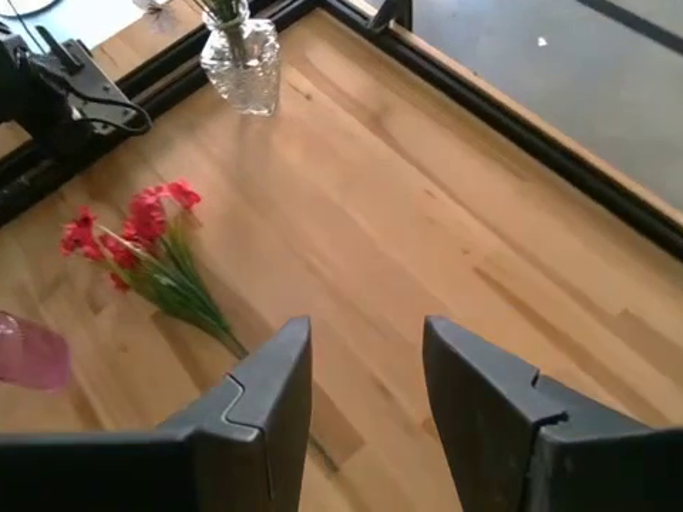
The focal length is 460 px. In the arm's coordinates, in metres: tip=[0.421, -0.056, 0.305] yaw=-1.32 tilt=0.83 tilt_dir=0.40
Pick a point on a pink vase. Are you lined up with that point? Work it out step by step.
Pink vase: at (19, 349)
Spot straight below the gripper: (405, 441)
Offset right in the picture: about -0.326 m
Offset up in the picture: about 0.069 m
Picture right, in the arm's axes = (cos(yaw), sin(yaw)) = (cos(-1.32), sin(-1.32)) = (0.248, -0.969)
Picture up, in the arm's axes = (-sin(yaw), cos(yaw)) = (0.969, 0.248)
Move = offset right * picture right + offset up * picture up = -0.326 * (0.248, -0.969) + 0.069 * (0.969, 0.248) = (-0.014, 0.333) m
Goal = tip + move = (0.421, -0.056) + (-0.014, 0.333) = (0.407, 0.277) m
Distance to move = sqrt((-0.014)^2 + 0.333^2) = 0.333 m
Lined up (within 0.02 m)? 0.333 >= 0.02, so no
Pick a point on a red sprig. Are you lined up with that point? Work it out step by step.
Red sprig: at (133, 233)
Spot straight below the gripper: (405, 441)
Offset right in the picture: about -0.265 m
Offset up in the picture: about 0.196 m
Picture right, in the arm's axes = (cos(yaw), sin(yaw)) = (cos(-1.32), sin(-1.32)) = (0.248, -0.969)
Picture up, in the arm's axes = (-sin(yaw), cos(yaw)) = (0.969, 0.248)
Move = offset right * picture right + offset up * picture up = -0.265 * (0.248, -0.969) + 0.196 * (0.969, 0.248) = (0.124, 0.305) m
Goal = tip + move = (0.421, -0.056) + (0.124, 0.305) = (0.545, 0.249) m
Distance to move = sqrt(0.124^2 + 0.305^2) = 0.329 m
Lined up (within 0.02 m)? 0.329 >= 0.02, so no
